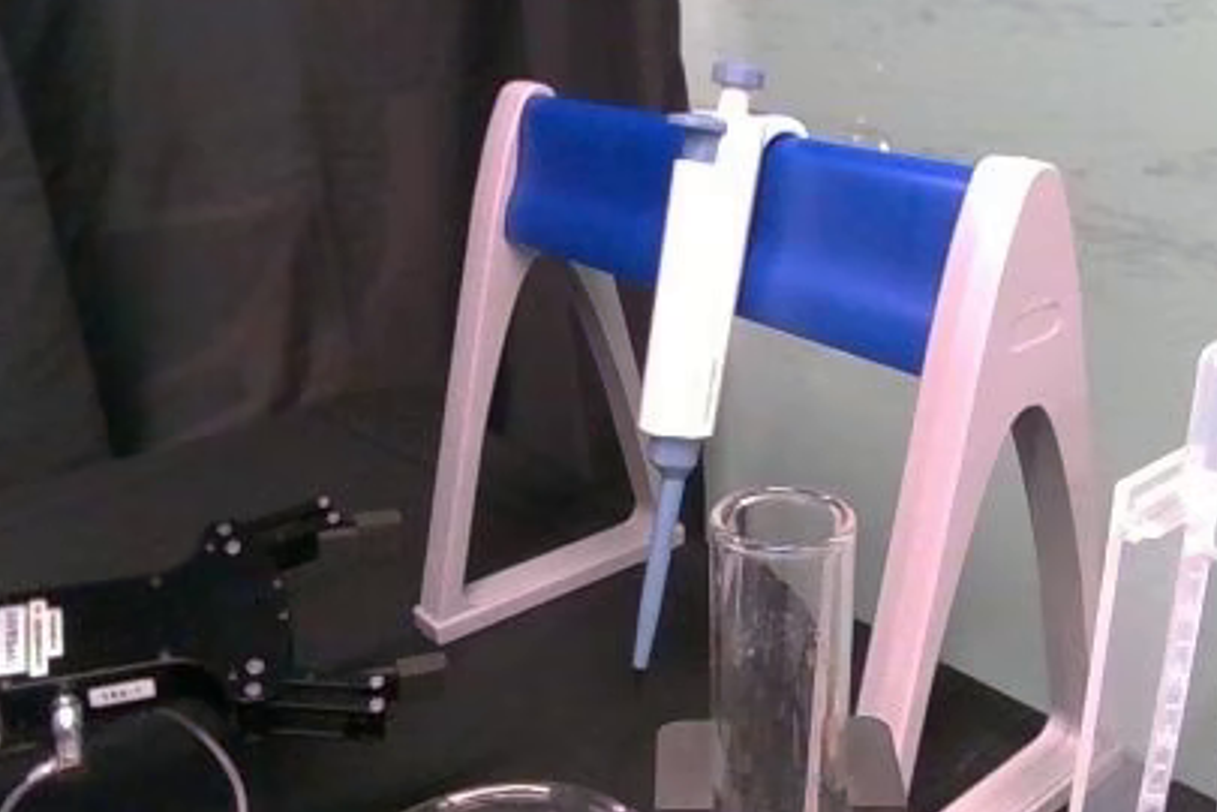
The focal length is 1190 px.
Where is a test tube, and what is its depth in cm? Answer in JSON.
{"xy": [794, 666], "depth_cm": 13.9}
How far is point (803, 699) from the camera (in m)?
0.14
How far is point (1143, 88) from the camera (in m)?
0.73
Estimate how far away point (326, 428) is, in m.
0.87
